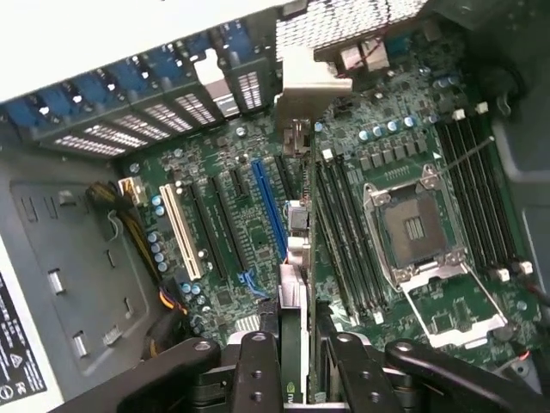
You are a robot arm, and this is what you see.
deeper object, the gpu seen at (294, 285) vs the CPU socket seen at (417, 227) ... CPU socket
deeper object, the point at (57, 343) vs the point at (529, 278) ... point at (529, 278)
deeper object, the point at (158, 27) vs the point at (544, 222) ... point at (544, 222)
deeper object, the point at (466, 280) vs the point at (76, 268) ... point at (466, 280)
the point at (335, 188) depth (from camera) (inches) ... 12
